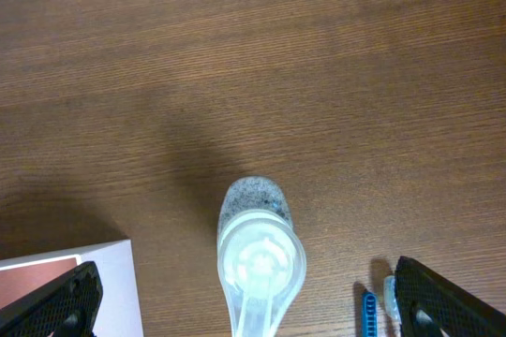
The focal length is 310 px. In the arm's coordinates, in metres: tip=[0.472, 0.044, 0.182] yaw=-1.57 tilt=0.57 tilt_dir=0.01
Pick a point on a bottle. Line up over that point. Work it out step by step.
Bottle: at (260, 248)
Spot straight below the gripper: (237, 257)
Error right in the picture ~ 0.011 m
Error up in the picture ~ 0.004 m
Picture right, in the arm's axes = (cos(yaw), sin(yaw)) = (cos(-1.57), sin(-1.57)) = (0.001, -1.000)
Picture up, in the arm's axes = (-sin(yaw), cos(yaw)) = (1.000, 0.001)
Move = error right * picture right + error up * picture up = 0.011 * (0.001, -1.000) + 0.004 * (1.000, 0.001) = (0.004, -0.011) m
Target = tip + move = (0.472, 0.044) + (0.004, -0.011) = (0.476, 0.033) m
Distance to move = sqrt(0.004**2 + (-0.011)**2) = 0.012 m
Already lined up (within 0.02 m)? 0.012 < 0.02, so yes
